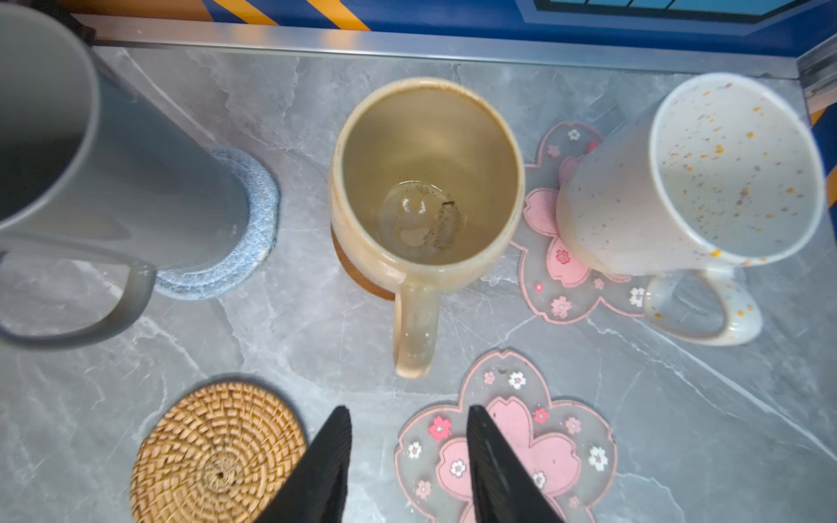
Input: Which is closest to the pincers, the beige-yellow cup located at 434,216 or the pink-flower coaster located at 559,436?
Output: beige-yellow cup
Input: Along the approach axis only, how far from the fingertips to the speckled white cup located at 699,193? I need it in inches. Leave out the unit.
Output: 5.0
Input: For alignment with the speckled white cup located at 699,193, would you move the gripper left or right?
Output: right
